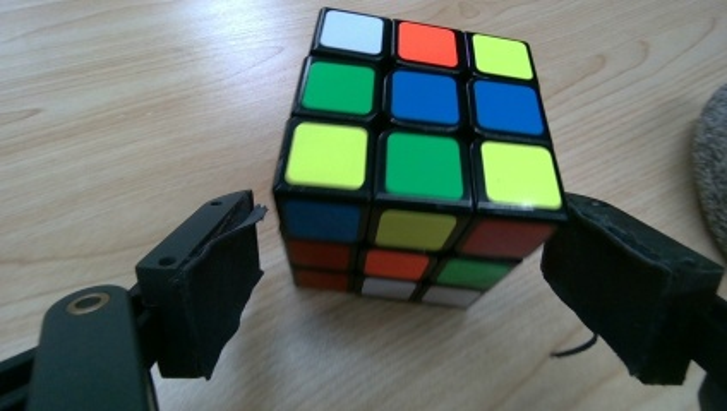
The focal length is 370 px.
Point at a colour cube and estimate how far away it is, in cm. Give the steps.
Location: (417, 187)
Edge pixels: (284, 142), (561, 187)
Span in pixels = sqrt((561 - 284)^2 + (187 - 142)^2) = 281 px
Actual span ≈ 5.0 cm
Distance = focal length * actual span / span in pixels = 370 * 5.0 / 281 = 6.6 cm
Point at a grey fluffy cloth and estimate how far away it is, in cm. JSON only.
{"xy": [710, 141], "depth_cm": 14.6}
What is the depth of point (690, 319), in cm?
6.2
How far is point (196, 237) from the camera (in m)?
0.07
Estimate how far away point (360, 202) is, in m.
0.06
